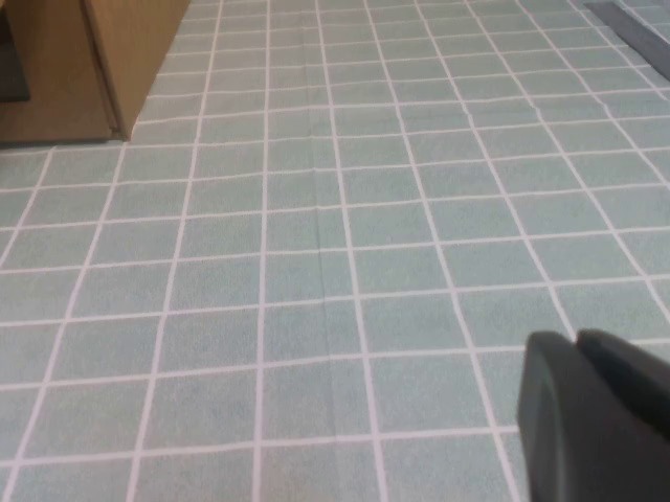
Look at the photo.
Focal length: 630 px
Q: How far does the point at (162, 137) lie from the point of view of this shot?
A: 44.9 cm.
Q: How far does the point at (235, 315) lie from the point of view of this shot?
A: 31.1 cm.
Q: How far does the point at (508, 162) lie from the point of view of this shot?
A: 41.1 cm.
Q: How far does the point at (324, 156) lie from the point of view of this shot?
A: 42.5 cm.
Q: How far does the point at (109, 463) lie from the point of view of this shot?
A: 25.0 cm.
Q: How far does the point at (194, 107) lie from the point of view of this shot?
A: 48.4 cm.
